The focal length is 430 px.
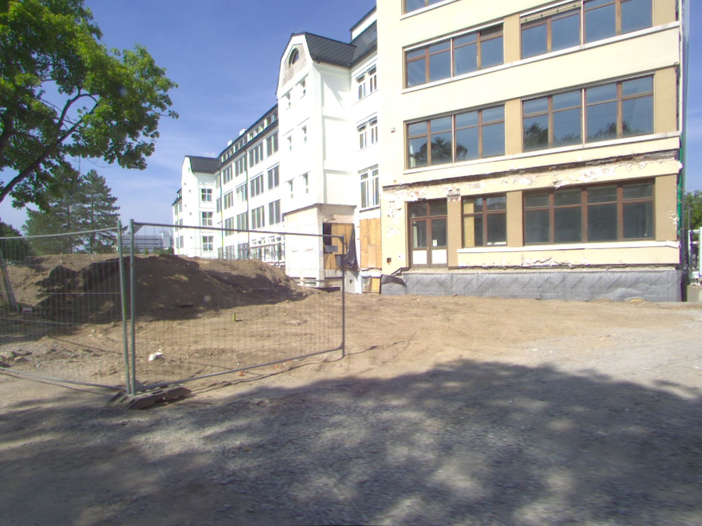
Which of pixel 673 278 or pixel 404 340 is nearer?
pixel 404 340

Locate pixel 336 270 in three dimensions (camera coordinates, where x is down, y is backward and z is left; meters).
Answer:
(0.62, -35.90, 1.23)

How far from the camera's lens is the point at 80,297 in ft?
49.9

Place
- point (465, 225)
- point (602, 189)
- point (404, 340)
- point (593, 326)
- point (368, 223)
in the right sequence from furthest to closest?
point (368, 223) → point (465, 225) → point (602, 189) → point (593, 326) → point (404, 340)

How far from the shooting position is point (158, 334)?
933 cm

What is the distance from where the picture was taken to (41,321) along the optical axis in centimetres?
1131

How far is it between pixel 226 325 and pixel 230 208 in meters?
60.2

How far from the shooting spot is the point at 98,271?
16.7 m

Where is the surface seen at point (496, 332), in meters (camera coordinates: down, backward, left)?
(1.47, -9.47, -3.19)

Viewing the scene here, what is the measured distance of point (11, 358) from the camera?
23.2 ft

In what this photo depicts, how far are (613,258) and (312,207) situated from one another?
75.0 ft

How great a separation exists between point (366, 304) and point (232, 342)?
6.75 m

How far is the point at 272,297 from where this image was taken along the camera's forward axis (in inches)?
751

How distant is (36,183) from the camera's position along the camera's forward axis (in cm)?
1666

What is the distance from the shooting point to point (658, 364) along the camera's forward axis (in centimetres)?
642

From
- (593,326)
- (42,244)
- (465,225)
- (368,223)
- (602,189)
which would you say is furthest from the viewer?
(42,244)

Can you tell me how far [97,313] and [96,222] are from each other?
2341 inches

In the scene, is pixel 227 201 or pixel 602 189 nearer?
pixel 602 189

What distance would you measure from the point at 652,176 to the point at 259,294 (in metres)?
17.2

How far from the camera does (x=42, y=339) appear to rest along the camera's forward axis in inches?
340

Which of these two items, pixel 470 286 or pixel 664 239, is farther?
pixel 470 286

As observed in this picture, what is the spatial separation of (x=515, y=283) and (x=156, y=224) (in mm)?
18780

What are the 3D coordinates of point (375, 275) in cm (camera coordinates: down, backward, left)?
(100, -3421, -197)
